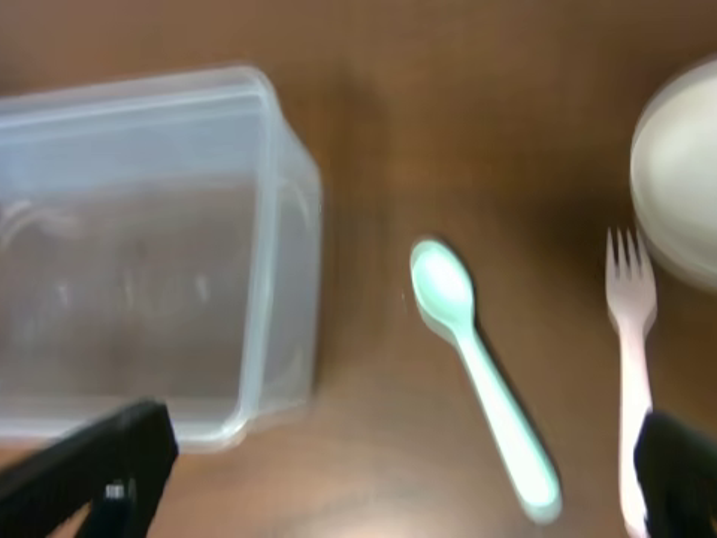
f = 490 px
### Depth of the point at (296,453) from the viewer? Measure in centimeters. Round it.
It's 30 cm away.

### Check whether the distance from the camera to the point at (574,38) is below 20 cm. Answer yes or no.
No.

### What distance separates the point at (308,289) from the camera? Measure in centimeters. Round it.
It's 31 cm away.

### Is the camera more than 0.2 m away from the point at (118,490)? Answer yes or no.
No.

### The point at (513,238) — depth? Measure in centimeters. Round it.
About 29 cm.

